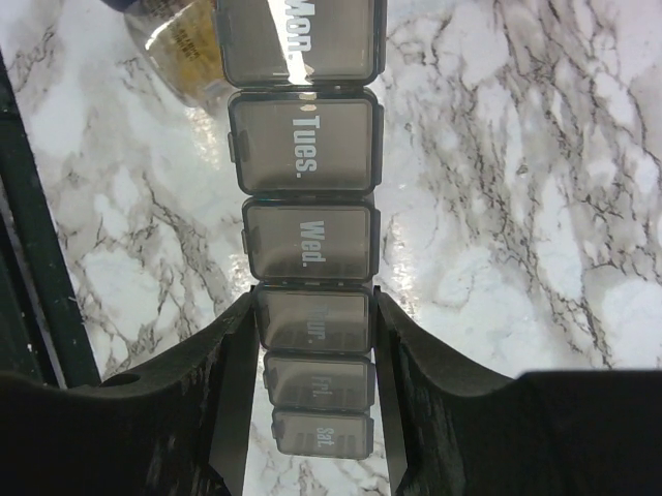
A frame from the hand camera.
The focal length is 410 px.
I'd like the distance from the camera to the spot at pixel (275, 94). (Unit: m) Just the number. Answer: 0.104
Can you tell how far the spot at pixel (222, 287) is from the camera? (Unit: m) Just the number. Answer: 0.243
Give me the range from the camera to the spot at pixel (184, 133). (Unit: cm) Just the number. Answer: 22.9
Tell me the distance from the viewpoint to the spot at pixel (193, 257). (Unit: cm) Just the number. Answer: 24.0
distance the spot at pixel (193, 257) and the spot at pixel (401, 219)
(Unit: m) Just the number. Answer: 0.124
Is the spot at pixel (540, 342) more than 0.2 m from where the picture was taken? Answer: yep
